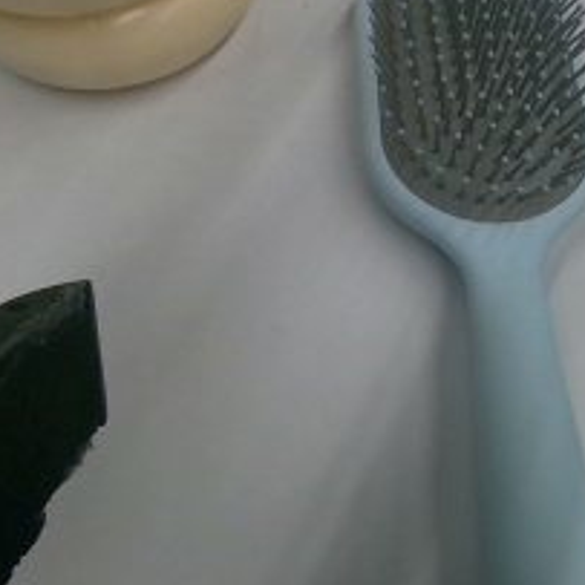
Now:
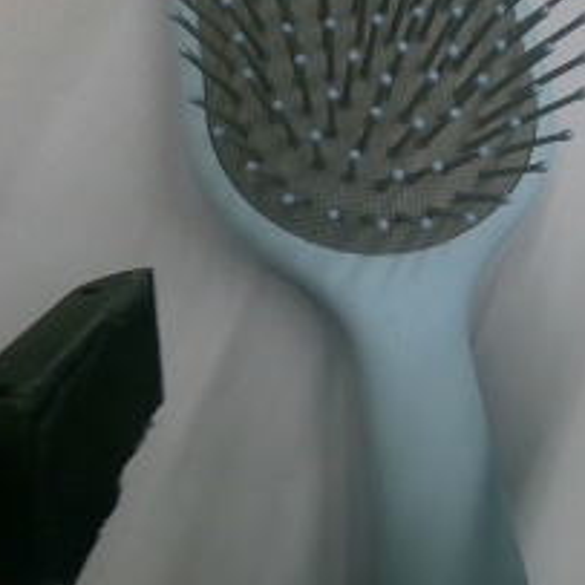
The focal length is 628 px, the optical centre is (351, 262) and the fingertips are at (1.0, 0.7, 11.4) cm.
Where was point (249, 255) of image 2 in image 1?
[397, 223]
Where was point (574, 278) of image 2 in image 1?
out of view
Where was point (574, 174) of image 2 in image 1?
out of view
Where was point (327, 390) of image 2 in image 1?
[446, 335]
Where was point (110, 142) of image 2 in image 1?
[307, 158]
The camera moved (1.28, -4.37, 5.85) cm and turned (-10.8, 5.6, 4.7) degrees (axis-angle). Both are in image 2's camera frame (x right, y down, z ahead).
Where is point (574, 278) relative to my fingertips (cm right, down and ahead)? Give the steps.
Same point in image 1: out of view, so can't triangulate
Estimated depth: about 13.0 cm
Right of the camera = (x - centre x) * depth / focal length = (574 - 351) * 13.0 / 628 = 4.6 cm
Down from the camera = (y - centre y) * depth / focal length = (278 - 262) * 13.0 / 628 = 0.3 cm
From the fingertips = (right, down, depth) - fingertips = (4.6, 0.3, 13.0) - (1.0, 0.7, 11.4) = (3.6, -0.4, 1.6) cm
Between the fingers? no
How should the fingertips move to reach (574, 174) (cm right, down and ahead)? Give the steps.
Same point in image 1: out of view, so can't triangulate
Estimated depth: about 13.5 cm
Right of the camera = (x - centre x) * depth / focal length = (574 - 351) * 13.5 / 628 = 4.8 cm
Down from the camera = (y - centre y) * depth / focal length = (174 - 262) * 13.5 / 628 = -1.9 cm
From the fingertips = (right, down, depth) - fingertips = (4.8, -1.9, 13.5) - (1.0, 0.7, 11.4) = (3.8, -2.6, 2.1) cm
Between the fingers? no
